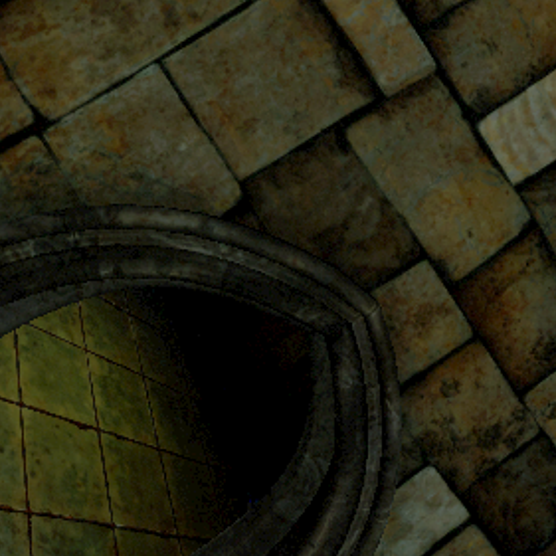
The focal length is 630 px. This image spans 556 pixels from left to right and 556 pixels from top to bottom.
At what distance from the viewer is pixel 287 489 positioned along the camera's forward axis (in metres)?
2.80

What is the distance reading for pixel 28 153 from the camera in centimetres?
236

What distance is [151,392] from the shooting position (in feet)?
32.0

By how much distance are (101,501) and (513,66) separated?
22.4 ft

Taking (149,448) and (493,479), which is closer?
(493,479)

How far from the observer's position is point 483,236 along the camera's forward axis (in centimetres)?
228

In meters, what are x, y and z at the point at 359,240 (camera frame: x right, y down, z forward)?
(0.31, -0.14, 2.30)

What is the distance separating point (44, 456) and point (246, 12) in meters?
6.09

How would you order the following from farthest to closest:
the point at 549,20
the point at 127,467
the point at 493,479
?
the point at 127,467
the point at 493,479
the point at 549,20

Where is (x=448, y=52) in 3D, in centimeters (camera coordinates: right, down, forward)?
(62, -82, 214)

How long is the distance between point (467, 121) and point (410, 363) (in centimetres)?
93

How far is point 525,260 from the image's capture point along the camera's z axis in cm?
231

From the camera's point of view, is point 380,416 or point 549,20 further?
point 380,416

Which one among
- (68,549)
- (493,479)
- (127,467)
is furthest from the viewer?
(127,467)

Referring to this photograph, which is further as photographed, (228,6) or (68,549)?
(68,549)

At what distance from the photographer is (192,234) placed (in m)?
2.24

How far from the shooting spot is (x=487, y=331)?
7.86ft

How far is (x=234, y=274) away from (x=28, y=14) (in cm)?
118

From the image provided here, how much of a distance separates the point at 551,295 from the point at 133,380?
25.6 feet

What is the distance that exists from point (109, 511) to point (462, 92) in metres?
6.72

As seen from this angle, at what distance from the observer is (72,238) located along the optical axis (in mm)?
2298

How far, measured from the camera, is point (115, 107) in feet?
7.61

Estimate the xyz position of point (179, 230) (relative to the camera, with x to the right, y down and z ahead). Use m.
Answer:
(-0.31, -0.18, 2.23)
